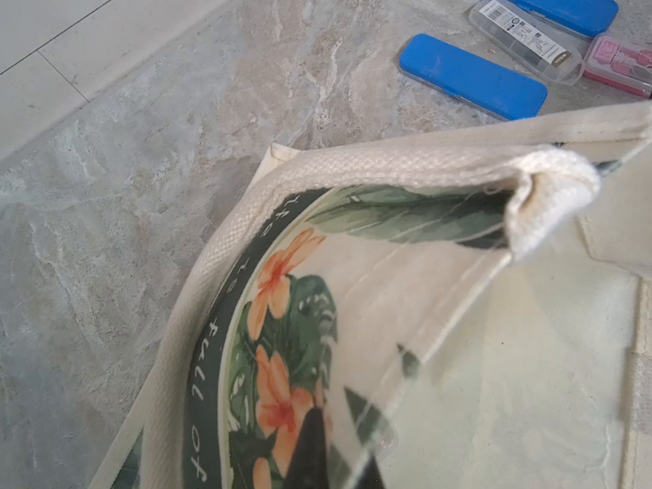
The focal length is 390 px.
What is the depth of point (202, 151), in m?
0.452
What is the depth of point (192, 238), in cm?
40.9
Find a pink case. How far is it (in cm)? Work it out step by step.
Position in the image: (622, 63)
Edge pixels: (617, 88), (633, 43)
Apparent span = √((633 − 617)² + (88 − 43)²) = 48 px
True span ≈ 5.0 cm
Distance = focal length × true span / apparent span = 390 × 5.0 / 48 = 40.6 cm
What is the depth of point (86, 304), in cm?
39.6
